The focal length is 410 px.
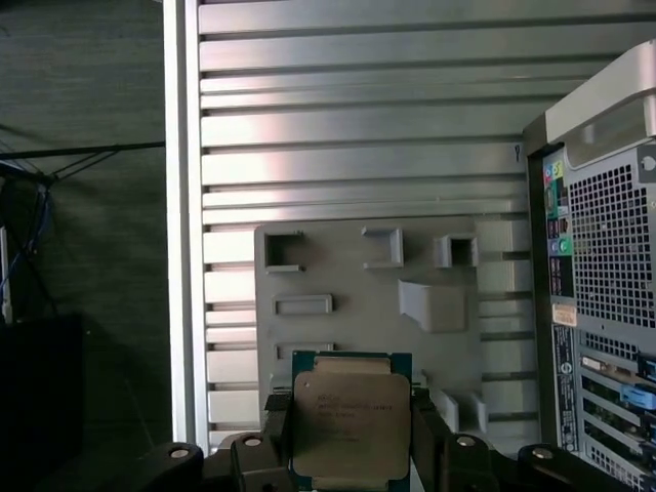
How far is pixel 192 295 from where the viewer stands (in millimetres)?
412

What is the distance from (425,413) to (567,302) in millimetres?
285

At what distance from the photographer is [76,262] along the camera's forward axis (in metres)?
1.278

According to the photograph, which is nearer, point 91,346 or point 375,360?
point 375,360

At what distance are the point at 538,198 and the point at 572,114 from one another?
0.304ft

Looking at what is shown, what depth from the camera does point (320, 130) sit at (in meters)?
0.415

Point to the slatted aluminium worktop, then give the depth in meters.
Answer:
(359, 114), 0.415 meters

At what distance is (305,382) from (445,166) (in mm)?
320

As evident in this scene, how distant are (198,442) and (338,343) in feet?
0.566

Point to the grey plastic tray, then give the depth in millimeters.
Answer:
[338,267], 402 millimeters

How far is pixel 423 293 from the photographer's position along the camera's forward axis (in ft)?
0.870

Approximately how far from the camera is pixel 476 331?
0.398 m

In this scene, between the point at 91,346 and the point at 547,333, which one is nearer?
the point at 547,333

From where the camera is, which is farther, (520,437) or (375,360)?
(520,437)

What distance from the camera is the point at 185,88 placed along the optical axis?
426 mm

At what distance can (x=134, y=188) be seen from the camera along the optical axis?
129.0 centimetres

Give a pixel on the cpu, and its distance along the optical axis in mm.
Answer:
[351,424], 148 mm

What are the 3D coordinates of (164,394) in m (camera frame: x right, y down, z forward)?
(-0.500, 0.446, 1.252)

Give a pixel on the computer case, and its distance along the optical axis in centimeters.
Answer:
(605, 257), 30.8 centimeters

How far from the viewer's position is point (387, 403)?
148 mm

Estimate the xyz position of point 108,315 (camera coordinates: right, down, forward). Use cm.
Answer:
(-68.2, 20.3, 126.5)
